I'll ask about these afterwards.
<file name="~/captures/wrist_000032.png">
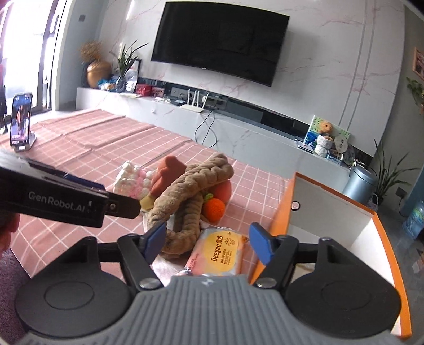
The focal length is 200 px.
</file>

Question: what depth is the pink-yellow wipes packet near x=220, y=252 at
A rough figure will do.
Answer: 0.26 m.

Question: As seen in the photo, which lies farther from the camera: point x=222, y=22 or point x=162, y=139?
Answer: Point x=222, y=22.

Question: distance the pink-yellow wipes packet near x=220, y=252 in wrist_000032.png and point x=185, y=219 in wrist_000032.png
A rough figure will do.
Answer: 0.07 m.

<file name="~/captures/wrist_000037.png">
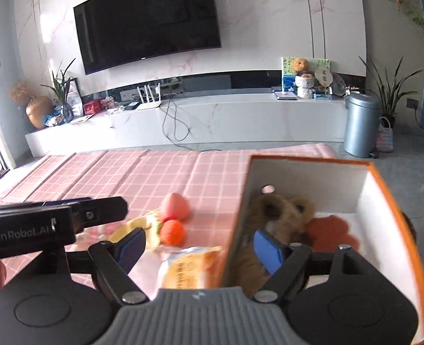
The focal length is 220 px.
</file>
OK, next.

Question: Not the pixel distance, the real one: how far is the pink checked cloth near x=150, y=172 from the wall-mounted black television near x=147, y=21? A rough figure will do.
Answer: 1.42 m.

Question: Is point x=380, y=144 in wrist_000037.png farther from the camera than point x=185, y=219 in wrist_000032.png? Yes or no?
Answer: Yes.

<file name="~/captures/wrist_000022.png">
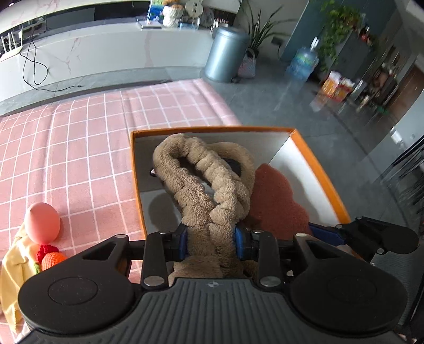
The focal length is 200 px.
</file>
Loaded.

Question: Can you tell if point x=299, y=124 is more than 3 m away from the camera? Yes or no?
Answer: No.

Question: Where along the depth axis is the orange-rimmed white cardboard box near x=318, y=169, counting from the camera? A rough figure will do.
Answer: 0.23 m.

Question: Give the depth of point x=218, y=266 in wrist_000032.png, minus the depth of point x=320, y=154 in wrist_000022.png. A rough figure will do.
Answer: -0.96 m.

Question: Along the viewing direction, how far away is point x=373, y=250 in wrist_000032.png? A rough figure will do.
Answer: 0.26 m.

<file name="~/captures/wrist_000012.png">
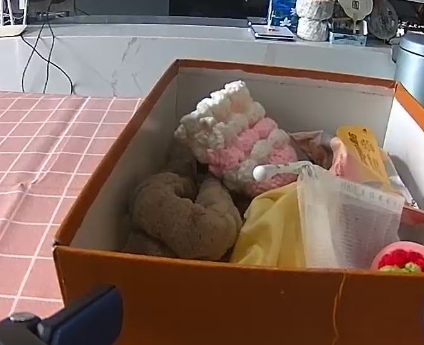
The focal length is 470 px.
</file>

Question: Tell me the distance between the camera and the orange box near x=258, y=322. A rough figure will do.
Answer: 0.17 m.

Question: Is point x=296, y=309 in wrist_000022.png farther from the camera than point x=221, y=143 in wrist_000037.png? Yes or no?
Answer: No.

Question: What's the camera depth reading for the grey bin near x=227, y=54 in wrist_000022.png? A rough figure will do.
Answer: 1.17 m.

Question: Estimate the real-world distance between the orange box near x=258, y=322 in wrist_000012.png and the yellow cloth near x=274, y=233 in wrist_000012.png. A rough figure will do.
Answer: 0.10 m.

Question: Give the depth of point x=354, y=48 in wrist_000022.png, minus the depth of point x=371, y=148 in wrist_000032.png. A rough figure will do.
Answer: 0.23 m.

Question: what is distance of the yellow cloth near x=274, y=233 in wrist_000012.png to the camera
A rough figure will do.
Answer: 0.27 m.

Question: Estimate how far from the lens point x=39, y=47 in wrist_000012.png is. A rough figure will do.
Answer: 1.60 m.

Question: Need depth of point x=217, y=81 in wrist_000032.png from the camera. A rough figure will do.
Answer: 1.70 m.

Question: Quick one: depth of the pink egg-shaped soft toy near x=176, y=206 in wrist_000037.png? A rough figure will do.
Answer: 0.40 m.

